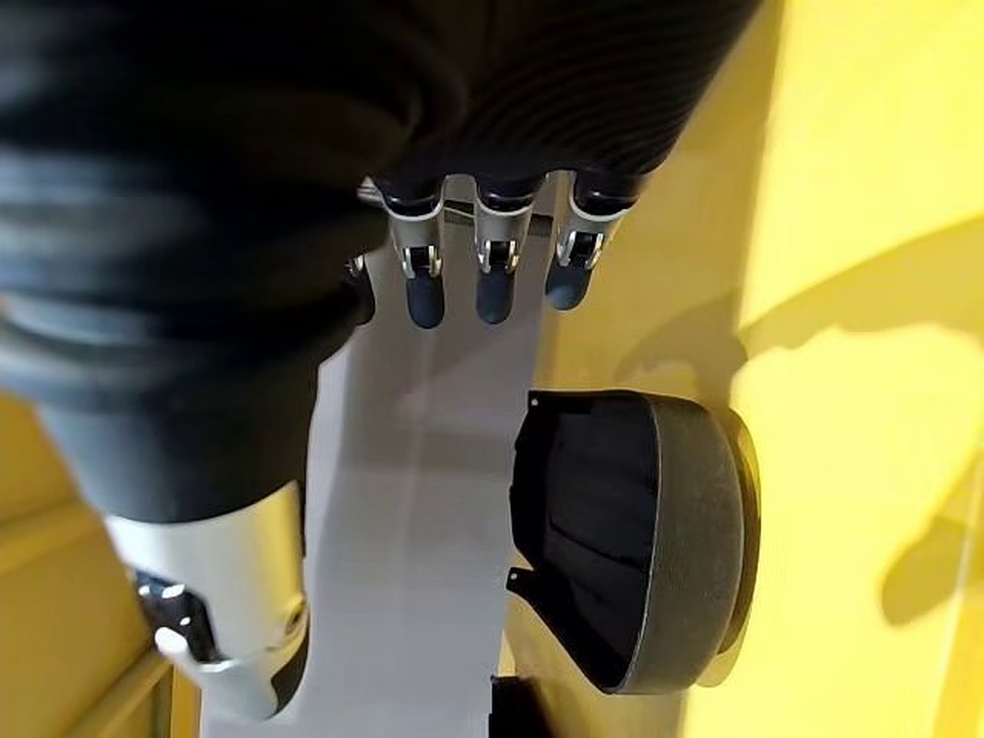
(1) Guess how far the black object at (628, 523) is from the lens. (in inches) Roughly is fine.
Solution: 12 inches
